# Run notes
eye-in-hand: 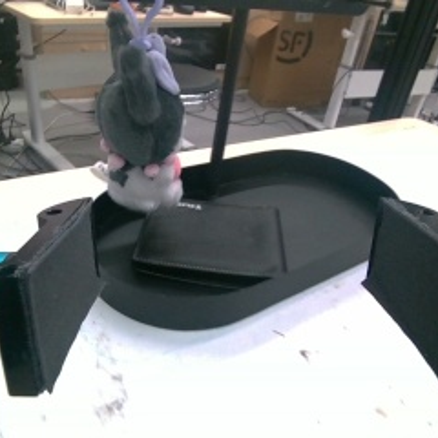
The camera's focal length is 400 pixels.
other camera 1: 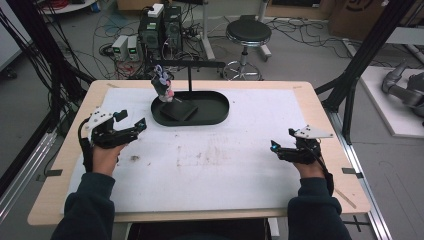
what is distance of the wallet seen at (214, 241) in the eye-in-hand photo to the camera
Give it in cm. 30.4
